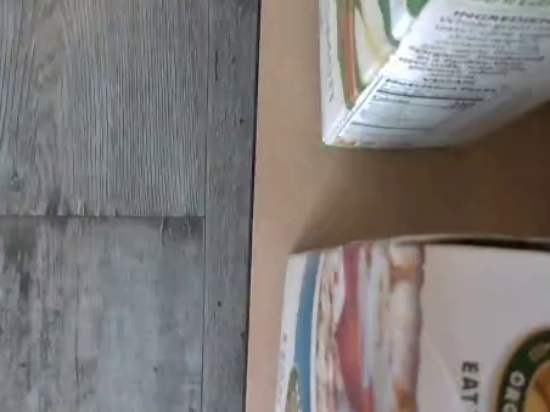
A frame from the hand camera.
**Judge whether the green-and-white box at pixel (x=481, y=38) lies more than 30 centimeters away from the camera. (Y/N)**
N

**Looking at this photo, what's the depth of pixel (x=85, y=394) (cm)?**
38.8 centimeters

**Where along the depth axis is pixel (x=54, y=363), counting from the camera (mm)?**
390 millimeters

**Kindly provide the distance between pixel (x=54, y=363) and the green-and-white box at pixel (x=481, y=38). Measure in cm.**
30.3 centimeters

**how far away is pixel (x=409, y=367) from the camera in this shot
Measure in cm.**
11.5 centimeters

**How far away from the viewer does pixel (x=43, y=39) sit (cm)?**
40.7 centimeters

